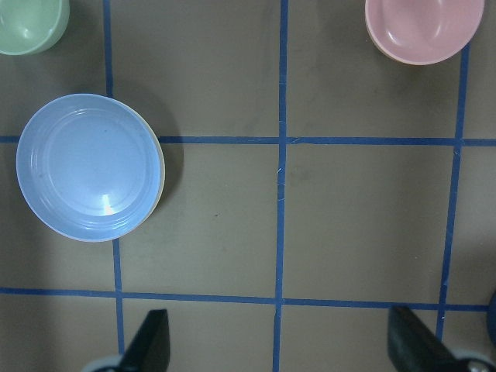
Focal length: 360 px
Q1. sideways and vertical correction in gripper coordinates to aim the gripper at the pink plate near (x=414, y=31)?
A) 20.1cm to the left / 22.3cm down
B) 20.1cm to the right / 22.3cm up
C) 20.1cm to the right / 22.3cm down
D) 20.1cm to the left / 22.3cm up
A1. B

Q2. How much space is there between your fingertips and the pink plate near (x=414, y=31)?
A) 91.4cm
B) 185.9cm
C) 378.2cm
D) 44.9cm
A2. D

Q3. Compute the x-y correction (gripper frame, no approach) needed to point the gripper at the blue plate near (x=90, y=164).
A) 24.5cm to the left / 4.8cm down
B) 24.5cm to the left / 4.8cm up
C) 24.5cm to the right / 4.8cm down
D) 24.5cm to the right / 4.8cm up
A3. B

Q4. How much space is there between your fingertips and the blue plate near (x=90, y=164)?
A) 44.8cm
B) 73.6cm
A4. A

